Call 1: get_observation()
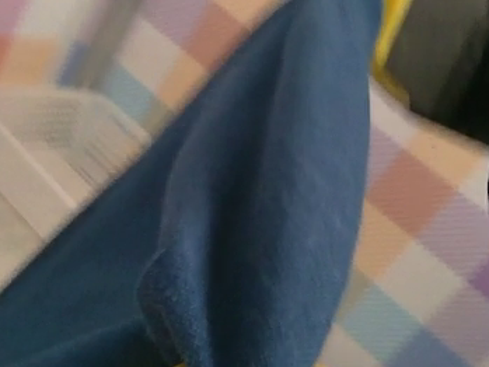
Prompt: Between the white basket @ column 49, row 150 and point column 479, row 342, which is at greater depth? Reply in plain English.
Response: As for the white basket @ column 49, row 150 and point column 479, row 342, the farther away is the white basket @ column 49, row 150.

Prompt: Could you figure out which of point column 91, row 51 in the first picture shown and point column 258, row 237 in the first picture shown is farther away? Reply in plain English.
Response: Comparing how far point column 91, row 51 in the first picture shown and point column 258, row 237 in the first picture shown are from the camera, the farther is point column 91, row 51 in the first picture shown.

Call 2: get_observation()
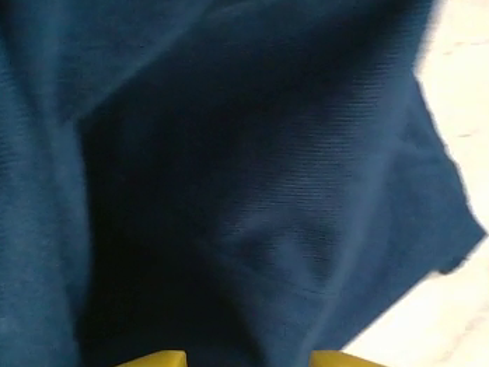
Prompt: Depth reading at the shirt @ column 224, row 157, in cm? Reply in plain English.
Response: Along the camera's viewing axis, the shirt @ column 224, row 157 is 10.1 centimetres out.

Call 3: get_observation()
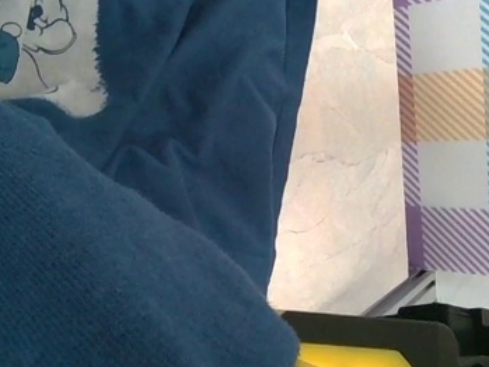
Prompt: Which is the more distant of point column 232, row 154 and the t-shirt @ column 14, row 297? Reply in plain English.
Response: Seen from the camera, of point column 232, row 154 and the t-shirt @ column 14, row 297 the further one is point column 232, row 154.

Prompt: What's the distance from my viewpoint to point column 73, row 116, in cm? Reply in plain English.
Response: The image puts point column 73, row 116 at a depth of 29.6 centimetres.

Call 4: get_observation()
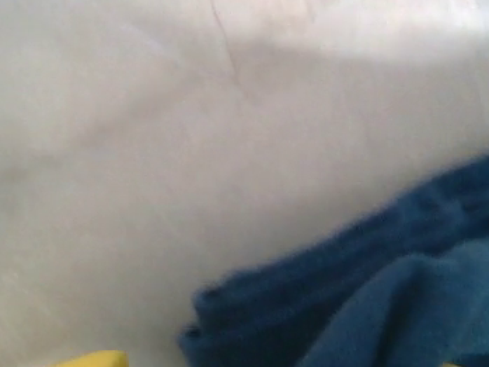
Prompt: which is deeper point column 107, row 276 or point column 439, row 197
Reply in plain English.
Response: Of point column 107, row 276 and point column 439, row 197, the one farther from the camera is point column 439, row 197.

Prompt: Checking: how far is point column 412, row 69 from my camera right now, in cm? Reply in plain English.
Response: From where the picture was taken, point column 412, row 69 is about 14.6 centimetres away.

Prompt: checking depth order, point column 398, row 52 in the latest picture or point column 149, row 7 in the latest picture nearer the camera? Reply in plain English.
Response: Depth-wise, of point column 398, row 52 in the latest picture and point column 149, row 7 in the latest picture, the nearer is point column 149, row 7 in the latest picture.

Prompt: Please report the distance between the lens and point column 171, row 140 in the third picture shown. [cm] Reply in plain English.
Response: The distance between the lens and point column 171, row 140 in the third picture shown is 35.0 centimetres.

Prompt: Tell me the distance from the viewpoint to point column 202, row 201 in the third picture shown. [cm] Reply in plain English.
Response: Measured from the camera, point column 202, row 201 in the third picture shown is 37.0 centimetres away.

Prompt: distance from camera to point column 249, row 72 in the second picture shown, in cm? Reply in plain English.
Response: The depth of point column 249, row 72 in the second picture shown is 9.2 centimetres.

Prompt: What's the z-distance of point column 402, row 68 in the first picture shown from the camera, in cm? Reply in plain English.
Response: From where the picture was taken, point column 402, row 68 in the first picture shown is about 23.5 centimetres away.

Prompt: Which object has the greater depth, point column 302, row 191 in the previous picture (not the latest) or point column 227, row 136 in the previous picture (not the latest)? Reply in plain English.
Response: Out of point column 302, row 191 in the previous picture (not the latest) and point column 227, row 136 in the previous picture (not the latest), the one further from the camera is point column 302, row 191 in the previous picture (not the latest).

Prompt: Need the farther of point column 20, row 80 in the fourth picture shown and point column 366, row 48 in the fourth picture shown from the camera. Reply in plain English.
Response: Seen from the camera, of point column 20, row 80 in the fourth picture shown and point column 366, row 48 in the fourth picture shown the further one is point column 366, row 48 in the fourth picture shown.

